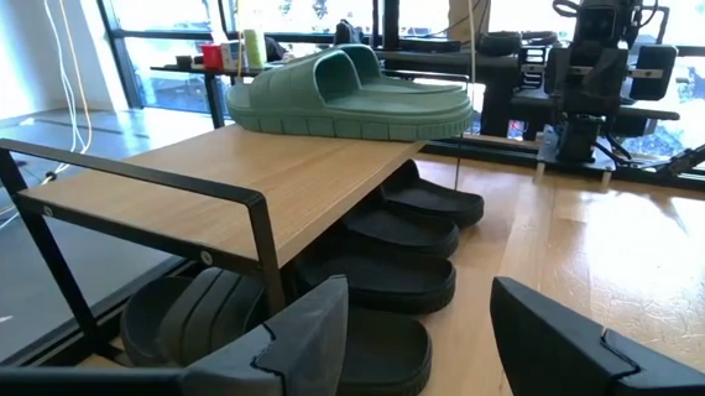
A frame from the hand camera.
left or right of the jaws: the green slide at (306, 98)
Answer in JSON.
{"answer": "left"}

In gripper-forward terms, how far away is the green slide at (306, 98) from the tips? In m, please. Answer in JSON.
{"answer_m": 0.285}

